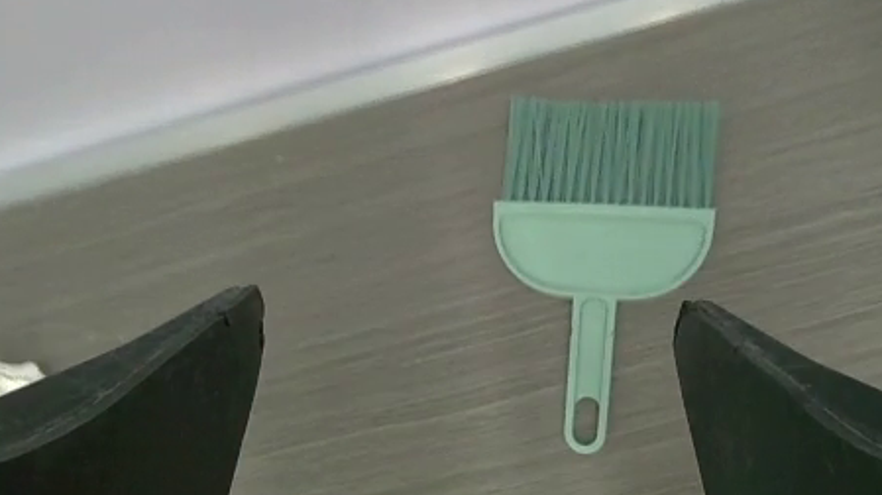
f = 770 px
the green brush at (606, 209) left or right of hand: Right.
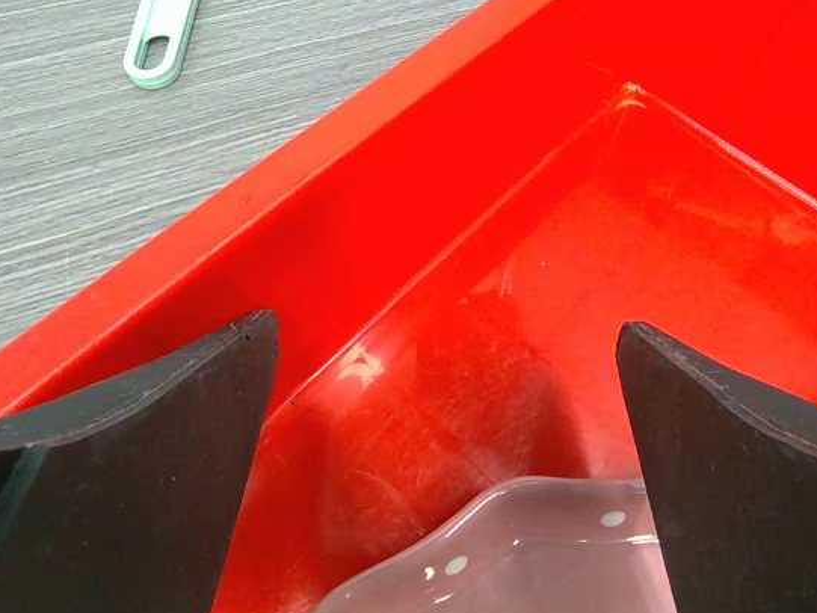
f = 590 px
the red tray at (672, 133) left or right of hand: Right.
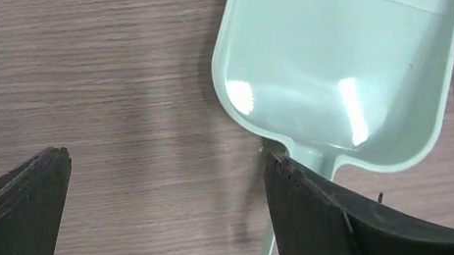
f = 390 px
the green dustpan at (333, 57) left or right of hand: Right.
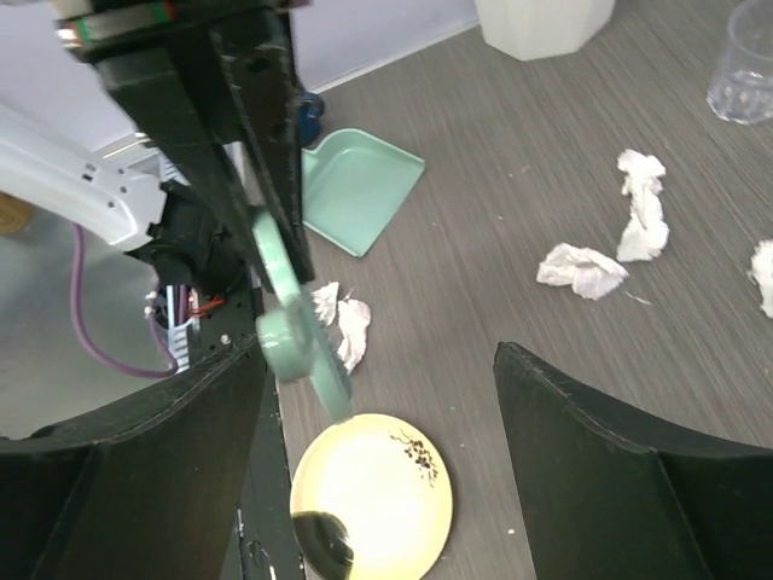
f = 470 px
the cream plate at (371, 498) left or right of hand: Left.
